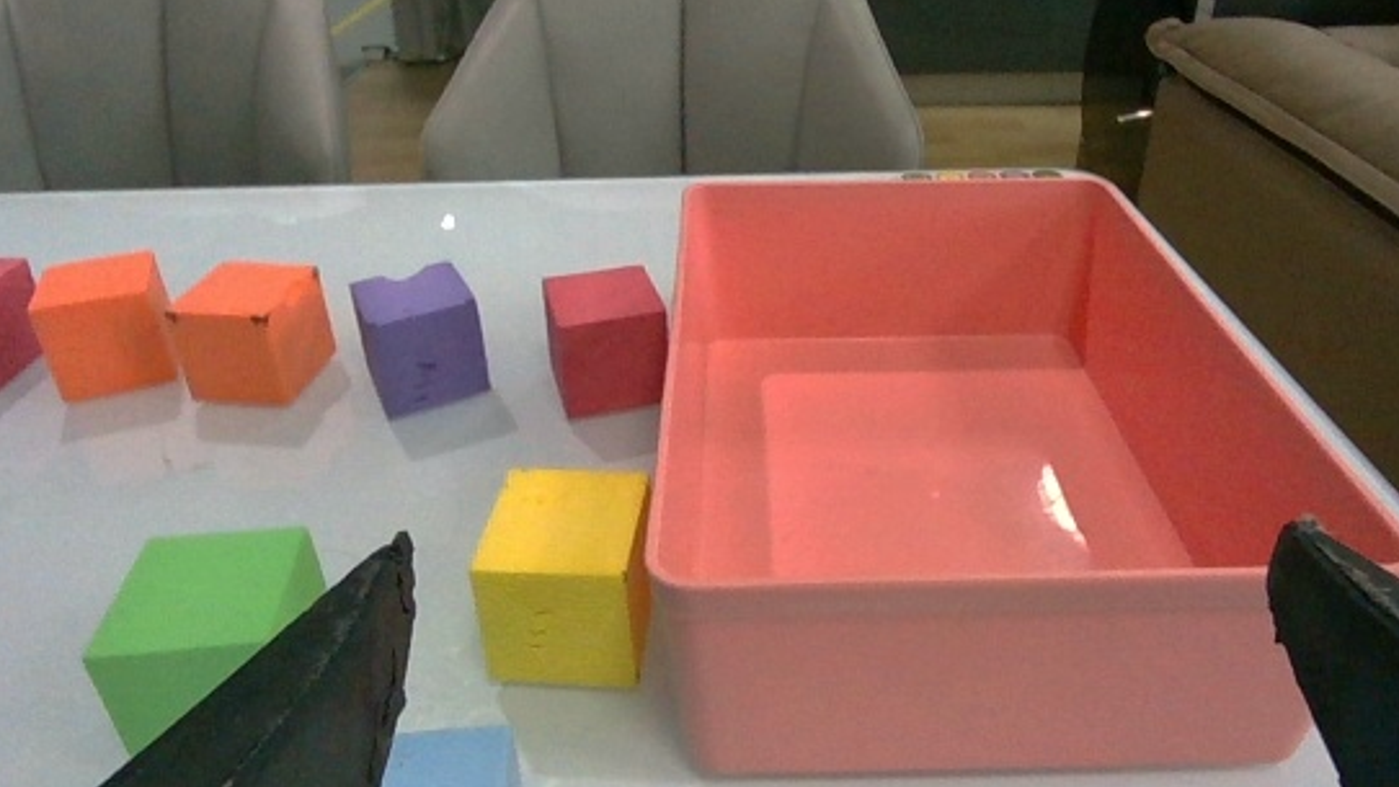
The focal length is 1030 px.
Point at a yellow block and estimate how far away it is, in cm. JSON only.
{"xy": [561, 584], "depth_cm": 38.2}
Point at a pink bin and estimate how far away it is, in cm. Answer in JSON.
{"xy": [984, 476], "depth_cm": 52.7}
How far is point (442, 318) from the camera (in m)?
0.56
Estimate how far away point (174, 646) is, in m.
0.35
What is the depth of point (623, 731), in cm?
39.4
